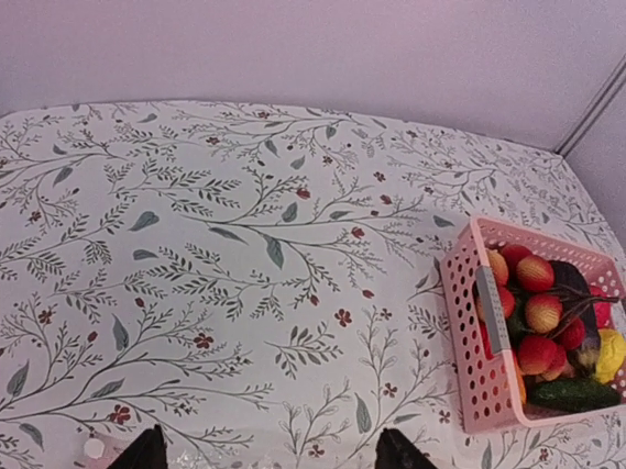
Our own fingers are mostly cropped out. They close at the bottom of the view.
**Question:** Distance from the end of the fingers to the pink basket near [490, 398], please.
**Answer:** The gap is 26.2cm.

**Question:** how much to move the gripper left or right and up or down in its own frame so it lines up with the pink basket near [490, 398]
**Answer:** It's 18.5cm to the right and 13.4cm down in the gripper's frame.

